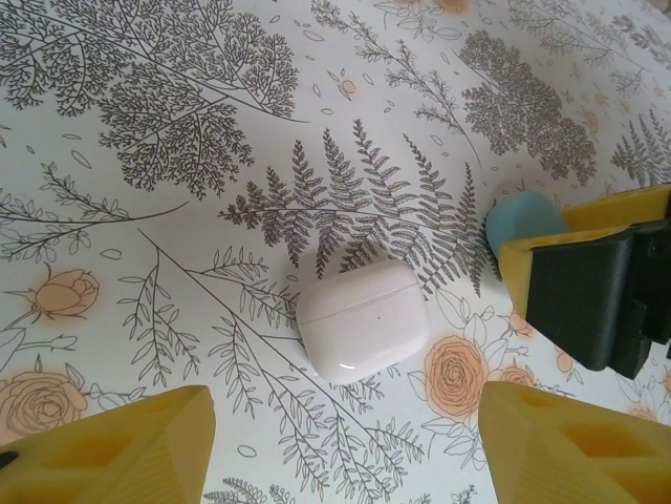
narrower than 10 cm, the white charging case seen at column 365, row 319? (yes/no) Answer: yes
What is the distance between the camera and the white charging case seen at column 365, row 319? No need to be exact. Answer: 0.17 m
